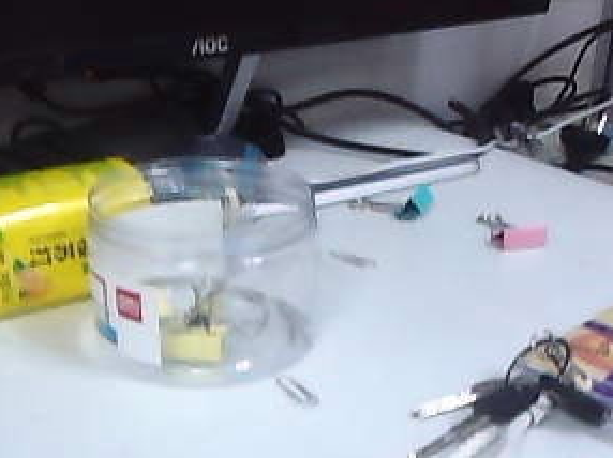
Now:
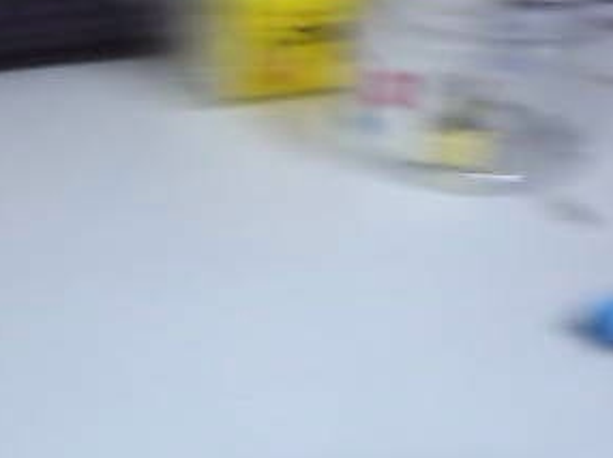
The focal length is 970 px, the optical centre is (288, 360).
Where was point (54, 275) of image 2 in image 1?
out of view
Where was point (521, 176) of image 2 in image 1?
[250, 365]
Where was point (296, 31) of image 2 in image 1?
[35, 253]
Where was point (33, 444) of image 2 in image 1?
out of view
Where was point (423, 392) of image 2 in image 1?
out of view
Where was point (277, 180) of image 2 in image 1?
[25, 396]
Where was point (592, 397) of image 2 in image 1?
out of view
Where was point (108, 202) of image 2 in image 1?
out of view
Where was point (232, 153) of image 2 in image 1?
out of view
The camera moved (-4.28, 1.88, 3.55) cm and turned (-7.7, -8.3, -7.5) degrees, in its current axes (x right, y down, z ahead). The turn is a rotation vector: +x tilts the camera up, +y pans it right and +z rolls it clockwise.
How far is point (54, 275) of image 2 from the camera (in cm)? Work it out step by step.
In image 1: out of view, so can't triangulate
Depth: about 31.4 cm
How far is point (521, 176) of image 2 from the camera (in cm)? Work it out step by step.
In image 1: (250, 365)
Lens distortion: small
Corrected for the turn = (250, 365) rotated by (7.7, 8.3, 7.5) degrees = (399, 238)
Disparity in x = 399 - 521 = -122 px
Pixels from centre = 399 - 288 = 111 px
Depth = (focal length * move right - pixels from centre * move ahead) / disparity = (970 * (-4.28) - 111 * 3.55) / (-122) = (-4151.6 - 394.05) / (-122) = -4545.65 / (-122) = 37.3 cm
